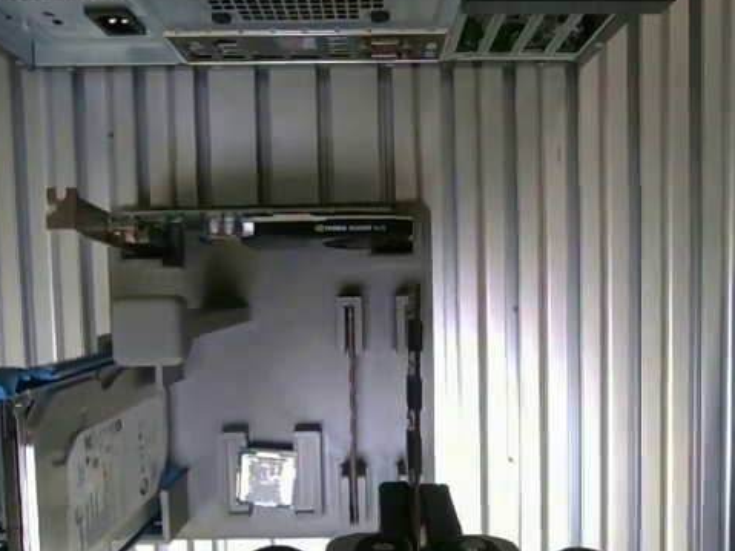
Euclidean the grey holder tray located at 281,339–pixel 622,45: 28.6 cm
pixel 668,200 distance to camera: 39.1 cm
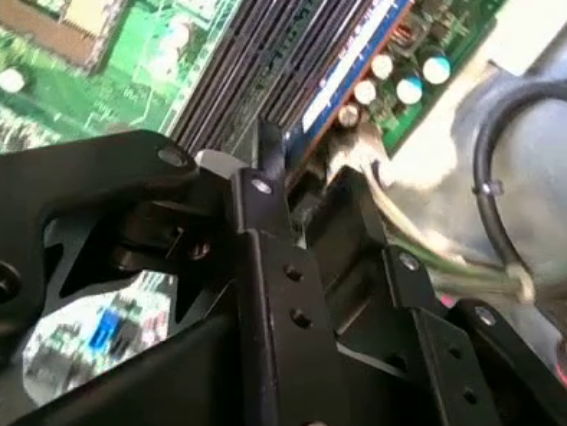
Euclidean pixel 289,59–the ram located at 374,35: 3.5 cm
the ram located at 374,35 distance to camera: 14.3 cm
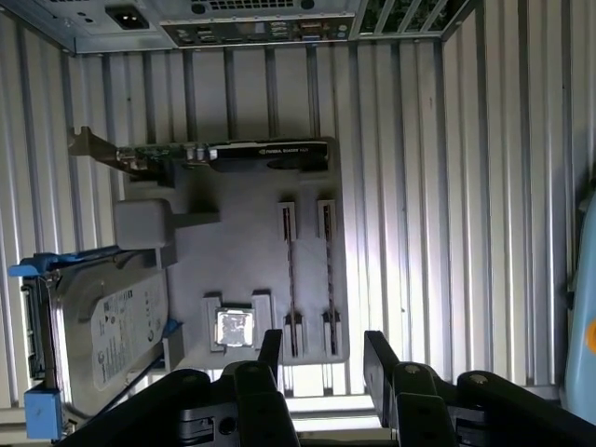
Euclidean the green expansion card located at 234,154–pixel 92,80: 18.7 cm
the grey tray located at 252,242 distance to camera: 34.8 cm
